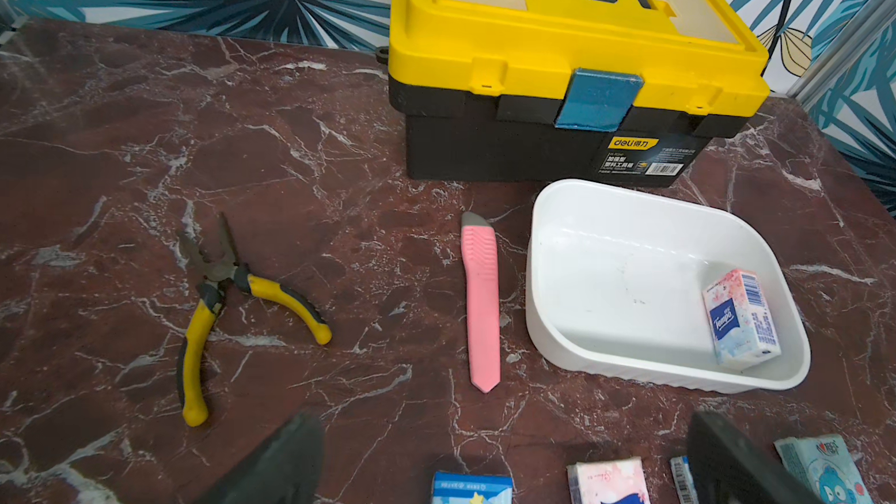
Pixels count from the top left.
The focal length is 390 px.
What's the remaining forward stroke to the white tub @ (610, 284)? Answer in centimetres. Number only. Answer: 25.5
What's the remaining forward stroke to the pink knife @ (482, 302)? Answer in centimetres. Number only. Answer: 20.9
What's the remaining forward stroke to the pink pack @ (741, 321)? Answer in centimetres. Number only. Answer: 20.7
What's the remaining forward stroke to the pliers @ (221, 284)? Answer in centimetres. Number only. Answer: 18.6
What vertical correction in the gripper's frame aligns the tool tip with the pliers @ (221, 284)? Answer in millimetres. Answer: down 100
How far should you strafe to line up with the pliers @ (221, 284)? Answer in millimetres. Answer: left 223
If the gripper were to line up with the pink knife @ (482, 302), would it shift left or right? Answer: left
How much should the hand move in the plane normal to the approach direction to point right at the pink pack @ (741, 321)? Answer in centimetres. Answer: right 21.6, then down 15.5
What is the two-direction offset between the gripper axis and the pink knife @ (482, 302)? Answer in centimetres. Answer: left 1.8, then down 13.5
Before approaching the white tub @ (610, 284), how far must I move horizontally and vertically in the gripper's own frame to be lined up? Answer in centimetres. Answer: right 10.8, then down 15.2
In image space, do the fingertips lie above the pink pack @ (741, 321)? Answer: no
